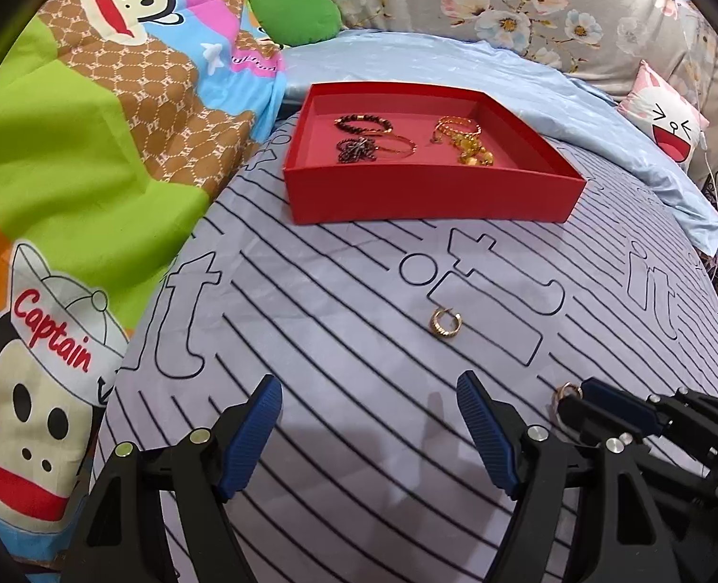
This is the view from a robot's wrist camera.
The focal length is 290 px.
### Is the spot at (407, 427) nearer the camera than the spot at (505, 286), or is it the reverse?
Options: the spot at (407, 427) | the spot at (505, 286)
the spot at (407, 427)

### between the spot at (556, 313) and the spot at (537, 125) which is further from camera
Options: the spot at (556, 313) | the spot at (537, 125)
the spot at (537, 125)

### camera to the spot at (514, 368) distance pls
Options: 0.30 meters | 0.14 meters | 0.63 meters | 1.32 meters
0.14 meters

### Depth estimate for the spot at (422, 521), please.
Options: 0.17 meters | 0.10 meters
0.10 meters

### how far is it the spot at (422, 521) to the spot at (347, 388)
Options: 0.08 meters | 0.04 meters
0.08 meters

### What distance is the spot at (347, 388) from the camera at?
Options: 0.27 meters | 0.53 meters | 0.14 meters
0.14 meters

